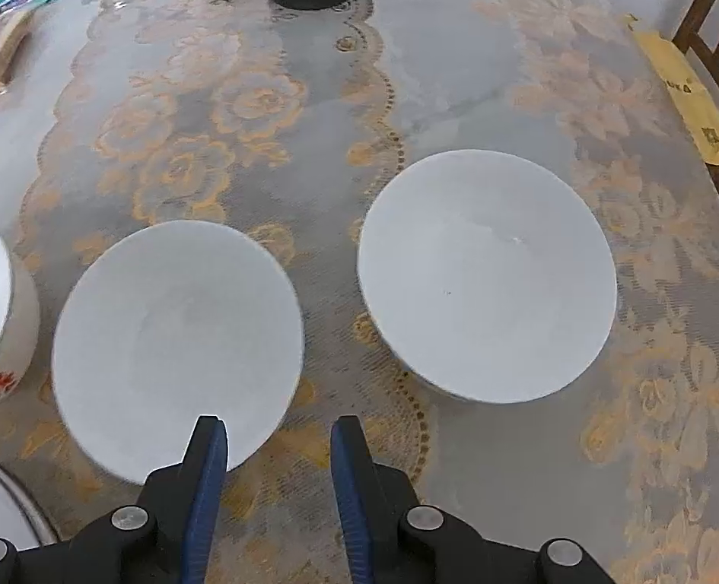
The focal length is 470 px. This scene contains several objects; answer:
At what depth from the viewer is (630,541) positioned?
21.1 centimetres

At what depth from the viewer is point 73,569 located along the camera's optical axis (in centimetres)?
5.5

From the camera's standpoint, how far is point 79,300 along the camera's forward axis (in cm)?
20.6

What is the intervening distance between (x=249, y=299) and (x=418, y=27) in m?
0.289

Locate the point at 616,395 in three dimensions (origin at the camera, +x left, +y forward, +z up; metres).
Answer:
(-0.155, 0.243, -0.058)

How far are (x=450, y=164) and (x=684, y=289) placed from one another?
0.631ft

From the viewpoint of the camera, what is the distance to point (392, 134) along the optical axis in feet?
1.021

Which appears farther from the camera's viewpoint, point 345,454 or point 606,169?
point 606,169

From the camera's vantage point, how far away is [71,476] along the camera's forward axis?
231 mm

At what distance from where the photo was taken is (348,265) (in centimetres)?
27.7

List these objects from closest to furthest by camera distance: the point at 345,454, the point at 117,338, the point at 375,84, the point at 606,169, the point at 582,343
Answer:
the point at 345,454 → the point at 582,343 → the point at 117,338 → the point at 606,169 → the point at 375,84

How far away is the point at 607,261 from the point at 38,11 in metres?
0.681

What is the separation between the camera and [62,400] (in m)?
0.185

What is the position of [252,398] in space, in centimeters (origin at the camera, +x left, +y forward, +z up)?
(4.6, 19.9, -4.7)

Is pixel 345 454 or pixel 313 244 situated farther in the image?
pixel 313 244

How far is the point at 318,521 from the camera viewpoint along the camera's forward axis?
0.225 m

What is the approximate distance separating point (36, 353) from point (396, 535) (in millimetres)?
291

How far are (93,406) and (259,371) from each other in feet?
0.274

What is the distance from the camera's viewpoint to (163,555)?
0.066 metres

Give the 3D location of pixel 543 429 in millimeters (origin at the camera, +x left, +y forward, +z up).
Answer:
(-104, 239, -74)

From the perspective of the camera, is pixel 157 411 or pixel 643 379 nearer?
pixel 157 411

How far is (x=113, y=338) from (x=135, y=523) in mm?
173

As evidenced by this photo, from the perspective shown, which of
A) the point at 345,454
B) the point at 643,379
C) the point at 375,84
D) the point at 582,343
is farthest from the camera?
the point at 375,84
